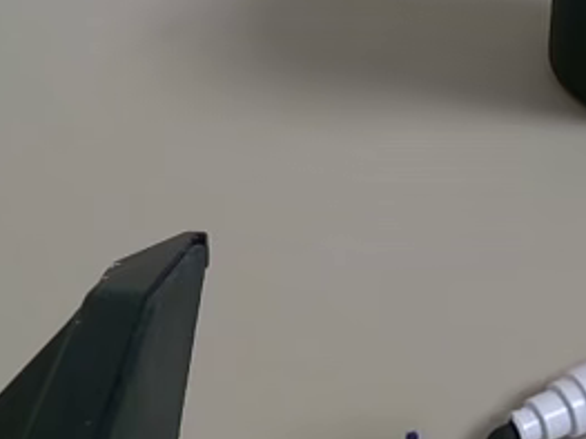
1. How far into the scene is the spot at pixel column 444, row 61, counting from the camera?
27.4 cm
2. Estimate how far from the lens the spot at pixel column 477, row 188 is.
23.2 cm
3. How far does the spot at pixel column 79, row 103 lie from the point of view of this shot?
28.1 cm
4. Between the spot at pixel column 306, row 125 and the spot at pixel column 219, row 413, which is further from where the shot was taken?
the spot at pixel column 306, row 125
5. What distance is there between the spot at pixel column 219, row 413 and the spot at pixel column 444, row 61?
13.9 cm
